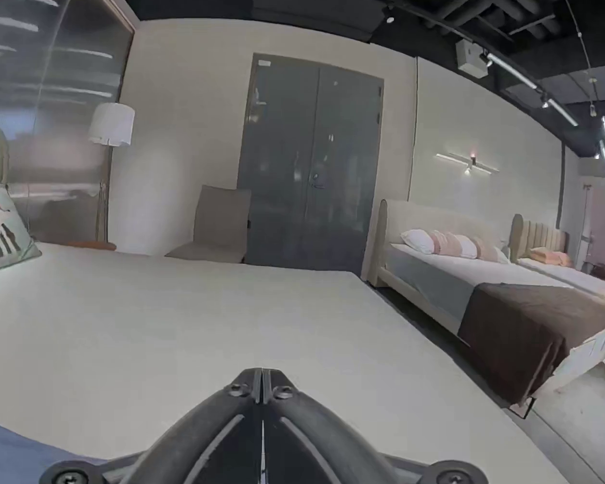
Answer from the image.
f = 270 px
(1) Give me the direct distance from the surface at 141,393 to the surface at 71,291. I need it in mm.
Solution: 508 mm
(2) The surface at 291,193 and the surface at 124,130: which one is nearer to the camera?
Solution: the surface at 124,130
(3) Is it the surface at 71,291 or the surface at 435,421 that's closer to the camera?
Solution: the surface at 435,421
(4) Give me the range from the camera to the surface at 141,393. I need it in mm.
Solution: 338 mm
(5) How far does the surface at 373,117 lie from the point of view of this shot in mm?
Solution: 2769 mm
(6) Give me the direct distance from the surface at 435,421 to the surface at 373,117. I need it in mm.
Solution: 2965 mm
